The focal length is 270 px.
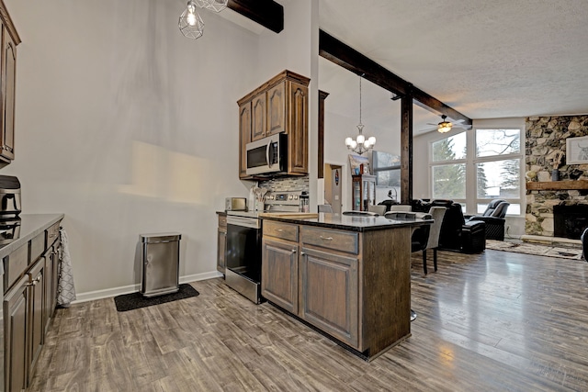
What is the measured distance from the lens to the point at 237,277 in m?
3.11

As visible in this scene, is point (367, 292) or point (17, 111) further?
point (17, 111)

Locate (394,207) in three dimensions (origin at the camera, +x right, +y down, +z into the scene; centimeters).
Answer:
(193, 23, 518)

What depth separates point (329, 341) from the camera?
2.02m

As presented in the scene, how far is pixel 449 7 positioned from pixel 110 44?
13.2 feet

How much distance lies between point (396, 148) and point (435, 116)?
1.87 meters

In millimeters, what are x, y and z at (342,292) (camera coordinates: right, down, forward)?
(329, 658, 1846)

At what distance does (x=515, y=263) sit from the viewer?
14.8ft

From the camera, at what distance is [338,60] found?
4.34m

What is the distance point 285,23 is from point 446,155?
772 centimetres

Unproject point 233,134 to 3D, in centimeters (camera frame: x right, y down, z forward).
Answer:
(-89, -91, 400)

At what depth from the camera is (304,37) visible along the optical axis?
335 centimetres

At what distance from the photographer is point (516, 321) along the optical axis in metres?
2.37

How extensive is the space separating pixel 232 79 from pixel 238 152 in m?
1.08

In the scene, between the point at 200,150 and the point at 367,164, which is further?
the point at 367,164

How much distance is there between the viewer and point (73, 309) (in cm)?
263

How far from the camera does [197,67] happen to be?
12.0 feet

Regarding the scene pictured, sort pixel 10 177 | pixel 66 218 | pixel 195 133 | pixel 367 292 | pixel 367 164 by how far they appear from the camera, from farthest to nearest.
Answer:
pixel 367 164 > pixel 195 133 > pixel 66 218 > pixel 10 177 > pixel 367 292

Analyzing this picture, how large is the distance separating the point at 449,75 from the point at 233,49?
395 centimetres

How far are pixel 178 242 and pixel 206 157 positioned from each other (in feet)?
4.04

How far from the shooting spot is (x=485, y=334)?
214 centimetres

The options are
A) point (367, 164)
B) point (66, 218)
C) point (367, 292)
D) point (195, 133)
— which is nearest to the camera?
point (367, 292)

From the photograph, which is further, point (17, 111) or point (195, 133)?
point (195, 133)
